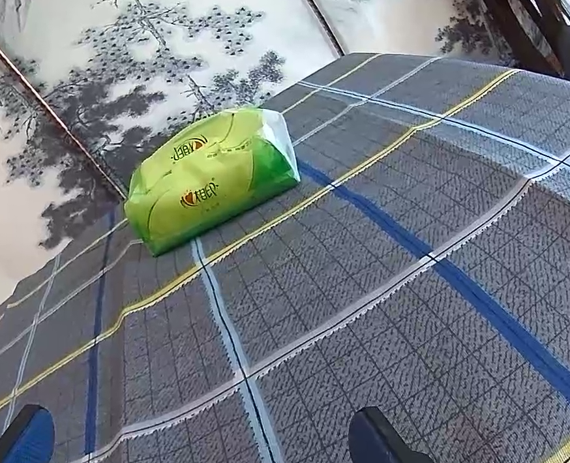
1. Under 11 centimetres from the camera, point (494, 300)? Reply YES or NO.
NO
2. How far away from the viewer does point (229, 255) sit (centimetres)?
26.7 centimetres
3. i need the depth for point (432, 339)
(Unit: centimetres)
14.9 centimetres
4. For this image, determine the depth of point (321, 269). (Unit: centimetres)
21.3 centimetres
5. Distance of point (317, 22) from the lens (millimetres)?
698 millimetres
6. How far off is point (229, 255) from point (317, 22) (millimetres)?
611 millimetres
